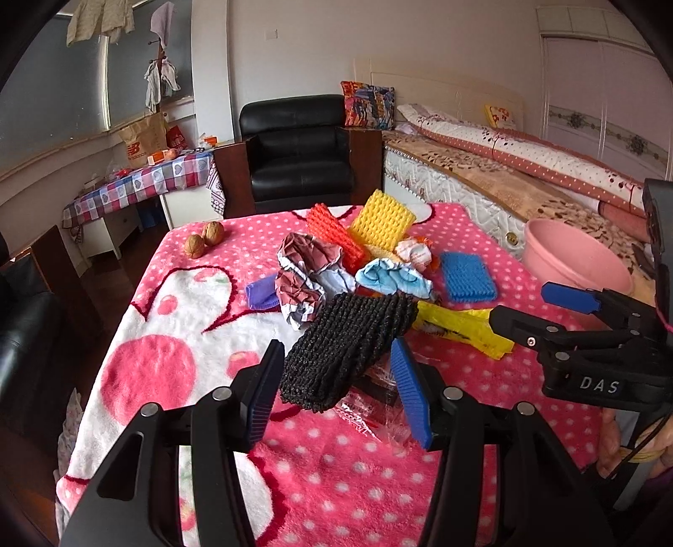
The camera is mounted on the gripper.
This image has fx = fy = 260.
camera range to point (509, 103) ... 66.2 inches
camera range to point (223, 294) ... 10.6 inches
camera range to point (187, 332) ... 8.8 inches
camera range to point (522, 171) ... 28.3 inches
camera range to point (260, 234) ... 14.8 inches
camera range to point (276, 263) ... 12.4 inches
